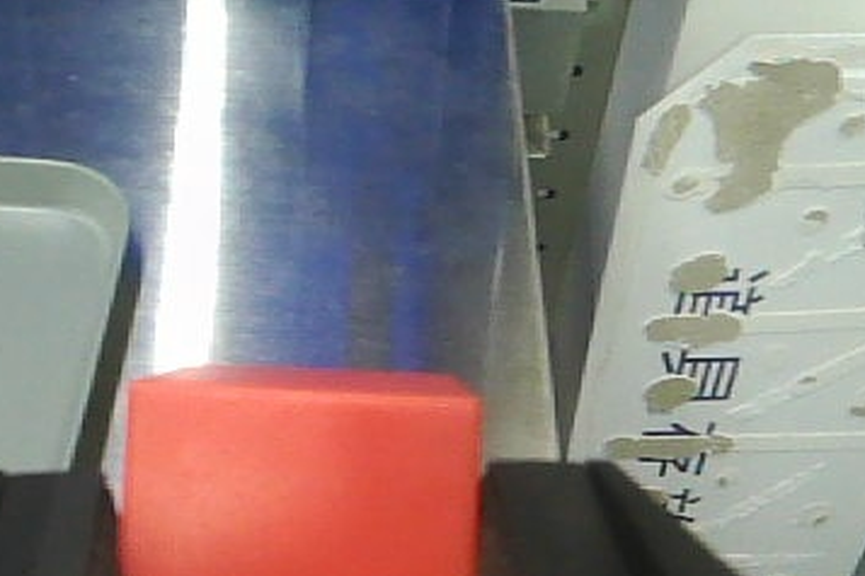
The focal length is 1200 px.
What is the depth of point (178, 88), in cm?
49.3
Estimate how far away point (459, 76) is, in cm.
49.8
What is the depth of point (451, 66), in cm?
50.4
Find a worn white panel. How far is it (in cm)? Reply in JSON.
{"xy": [827, 315], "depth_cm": 94.3}
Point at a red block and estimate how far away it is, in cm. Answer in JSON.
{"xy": [301, 553], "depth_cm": 10.8}
